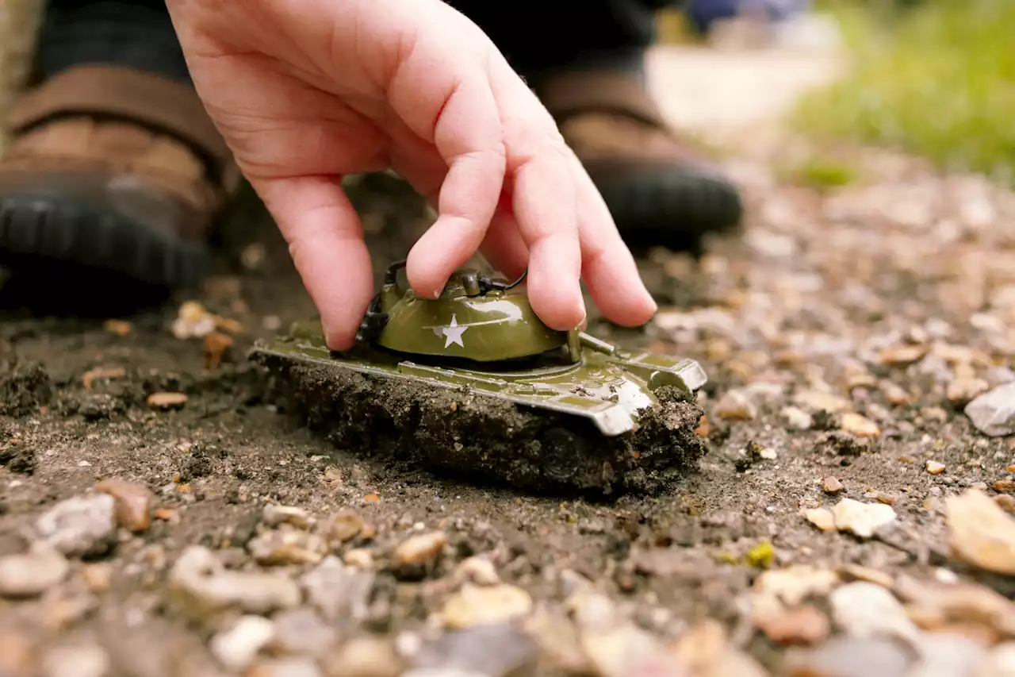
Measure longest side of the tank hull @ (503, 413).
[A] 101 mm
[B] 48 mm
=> A
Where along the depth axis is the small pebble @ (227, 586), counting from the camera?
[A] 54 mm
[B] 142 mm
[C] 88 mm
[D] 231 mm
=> D
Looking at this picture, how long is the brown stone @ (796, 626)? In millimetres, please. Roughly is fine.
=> 13 mm.
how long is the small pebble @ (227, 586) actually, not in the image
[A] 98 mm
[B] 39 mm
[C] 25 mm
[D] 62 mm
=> C
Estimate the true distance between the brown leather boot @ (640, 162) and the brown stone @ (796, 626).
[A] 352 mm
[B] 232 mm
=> B
